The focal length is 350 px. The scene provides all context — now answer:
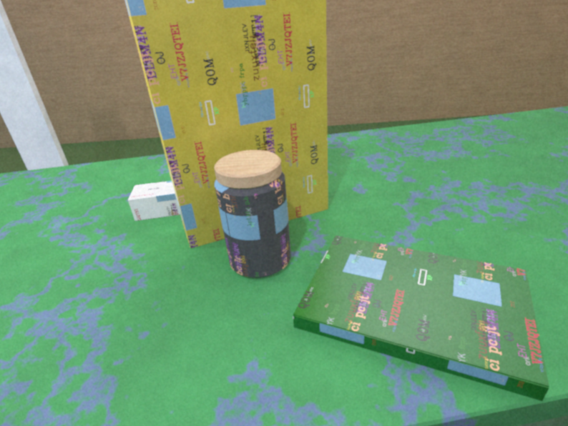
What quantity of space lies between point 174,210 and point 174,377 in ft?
0.909

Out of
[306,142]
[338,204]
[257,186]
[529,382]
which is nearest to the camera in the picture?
[529,382]

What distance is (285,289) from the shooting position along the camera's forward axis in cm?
37.3

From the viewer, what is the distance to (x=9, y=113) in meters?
1.321

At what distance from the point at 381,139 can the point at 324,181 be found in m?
0.319

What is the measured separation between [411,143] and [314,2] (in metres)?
0.411

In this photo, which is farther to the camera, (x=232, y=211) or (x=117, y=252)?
(x=117, y=252)

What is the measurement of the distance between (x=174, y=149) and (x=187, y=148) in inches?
0.57

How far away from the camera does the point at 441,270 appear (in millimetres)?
356

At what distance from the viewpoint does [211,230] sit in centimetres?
44.8

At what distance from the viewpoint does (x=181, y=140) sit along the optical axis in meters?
0.383

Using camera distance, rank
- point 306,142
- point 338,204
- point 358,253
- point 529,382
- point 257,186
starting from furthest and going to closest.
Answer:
point 338,204 → point 306,142 → point 358,253 → point 257,186 → point 529,382

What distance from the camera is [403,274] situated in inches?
14.00

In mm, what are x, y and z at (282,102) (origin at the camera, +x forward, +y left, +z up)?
(409, 1, 128)

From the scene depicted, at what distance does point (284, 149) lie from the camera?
437 millimetres

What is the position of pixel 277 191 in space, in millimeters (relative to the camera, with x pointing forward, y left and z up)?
(345, 7, 21)

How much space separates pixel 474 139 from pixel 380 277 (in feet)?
1.616

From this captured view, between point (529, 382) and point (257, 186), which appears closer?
point (529, 382)

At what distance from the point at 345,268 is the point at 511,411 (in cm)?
17.4

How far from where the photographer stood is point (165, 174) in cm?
66.3

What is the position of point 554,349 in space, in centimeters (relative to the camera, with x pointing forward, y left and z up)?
(28.9, -22.1, -11.2)

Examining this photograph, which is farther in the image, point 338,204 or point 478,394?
point 338,204

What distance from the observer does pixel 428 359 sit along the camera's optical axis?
279mm
